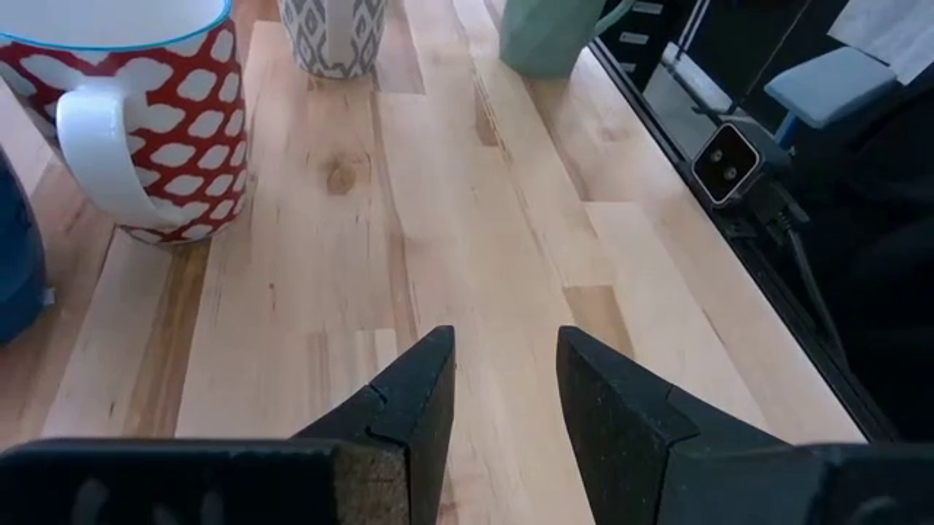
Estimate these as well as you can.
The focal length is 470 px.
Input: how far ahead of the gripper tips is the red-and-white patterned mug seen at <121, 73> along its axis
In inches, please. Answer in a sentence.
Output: Moving straight along its axis, the tool tip reaches the level of the red-and-white patterned mug seen at <121, 73> after 2.9 inches.
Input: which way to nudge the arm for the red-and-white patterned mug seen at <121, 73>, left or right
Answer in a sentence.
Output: With the gripper as reference, the red-and-white patterned mug seen at <121, 73> sits to the left.
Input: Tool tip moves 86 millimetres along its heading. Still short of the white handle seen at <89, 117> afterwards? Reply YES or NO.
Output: NO
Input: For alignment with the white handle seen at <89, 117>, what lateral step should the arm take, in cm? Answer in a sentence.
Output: The lateral move that lines the hand up with the white handle seen at <89, 117> is 13.1 centimetres to the left.
